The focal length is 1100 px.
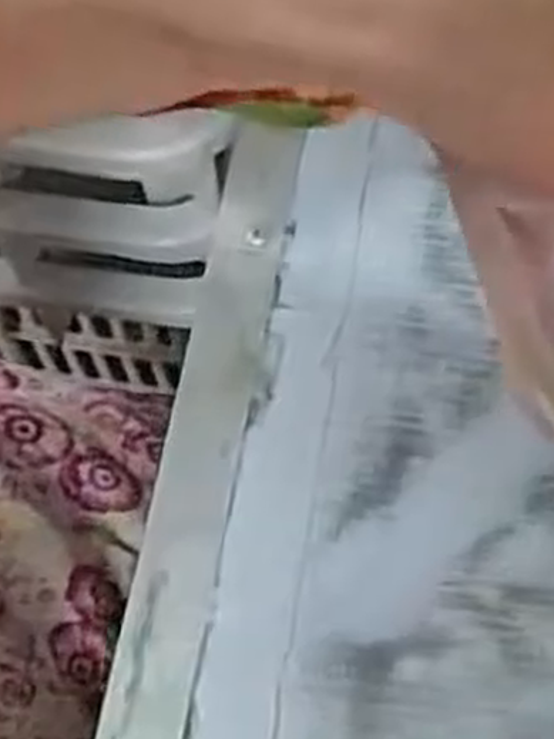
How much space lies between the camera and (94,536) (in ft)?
1.45

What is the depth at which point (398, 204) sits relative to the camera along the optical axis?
1.321ft

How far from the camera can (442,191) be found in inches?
15.85

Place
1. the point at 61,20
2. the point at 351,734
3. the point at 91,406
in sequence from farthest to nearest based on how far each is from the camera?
the point at 91,406
the point at 351,734
the point at 61,20

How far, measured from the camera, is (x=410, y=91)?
209 millimetres

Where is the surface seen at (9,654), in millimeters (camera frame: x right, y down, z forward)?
(-88, 95, 374)

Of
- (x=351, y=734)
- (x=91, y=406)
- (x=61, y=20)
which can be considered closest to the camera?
(x=61, y=20)

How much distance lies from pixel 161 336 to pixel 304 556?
37.4 centimetres

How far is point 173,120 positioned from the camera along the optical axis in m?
0.43

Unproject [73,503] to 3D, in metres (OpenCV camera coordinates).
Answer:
(-0.079, 0.053, 0.443)

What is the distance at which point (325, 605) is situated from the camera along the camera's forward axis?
33.7cm

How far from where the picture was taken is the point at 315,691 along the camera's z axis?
1.066 ft

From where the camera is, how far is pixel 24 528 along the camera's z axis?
413mm

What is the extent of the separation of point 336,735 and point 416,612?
0.04 metres

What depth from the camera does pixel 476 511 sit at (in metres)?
0.35

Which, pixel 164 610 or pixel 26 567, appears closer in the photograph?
pixel 164 610

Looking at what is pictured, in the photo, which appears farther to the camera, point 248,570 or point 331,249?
point 331,249

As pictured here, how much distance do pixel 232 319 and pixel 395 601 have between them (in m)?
0.11

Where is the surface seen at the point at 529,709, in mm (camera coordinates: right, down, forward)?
(75, 101, 319)

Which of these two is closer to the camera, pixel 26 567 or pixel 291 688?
pixel 291 688

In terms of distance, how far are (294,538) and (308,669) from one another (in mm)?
41

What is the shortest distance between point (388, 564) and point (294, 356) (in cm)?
8.0

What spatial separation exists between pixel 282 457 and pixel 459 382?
0.213 ft
